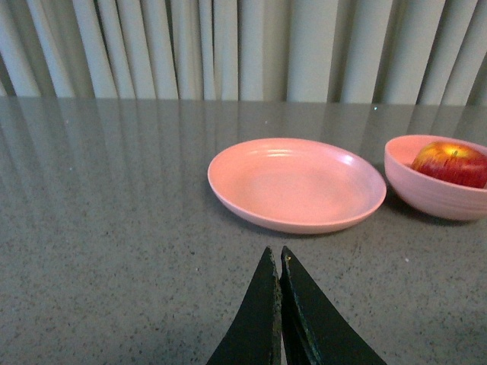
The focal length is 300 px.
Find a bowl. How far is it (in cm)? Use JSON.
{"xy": [434, 194], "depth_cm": 28.3}
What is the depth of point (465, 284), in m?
0.245
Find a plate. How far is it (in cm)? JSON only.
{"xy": [297, 183], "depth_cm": 37.0}
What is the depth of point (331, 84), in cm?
72.9
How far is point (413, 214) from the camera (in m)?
0.330
